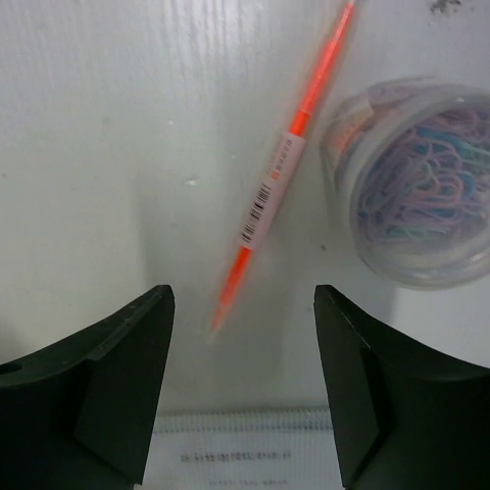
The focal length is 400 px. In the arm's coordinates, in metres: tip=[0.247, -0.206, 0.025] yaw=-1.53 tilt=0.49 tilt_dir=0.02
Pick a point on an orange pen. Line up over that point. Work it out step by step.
Orange pen: pixel (281, 169)
Where the gripper would land: (243, 268)
Error right in the image ≈ 0.015 m
Error up in the image ≈ 0.042 m
Image right, in the arm's axes = (cos(yaw), sin(yaw)) = (cos(-1.53), sin(-1.53)) = (0.041, -0.999)
Image up, in the arm's axes = (-sin(yaw), cos(yaw)) = (0.999, 0.041)
Move = error right × image right + error up × image up = 0.015 × (0.041, -0.999) + 0.042 × (0.999, 0.041) = (0.043, -0.013) m
Target = tip + move = (0.247, -0.206) + (0.043, -0.013) = (0.290, -0.219) m
Length of the move = √(0.043² + (-0.013)²) = 0.045 m
Already lined up (within 0.02 m)? 0.045 ≥ 0.02, so no
